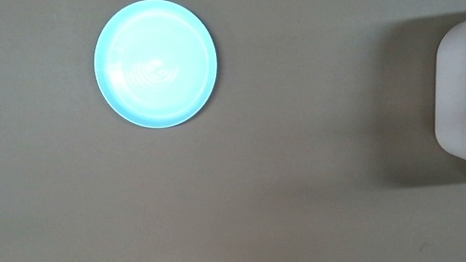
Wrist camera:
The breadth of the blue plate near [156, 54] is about 185 millimetres.
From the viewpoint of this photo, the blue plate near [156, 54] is 559 millimetres away.
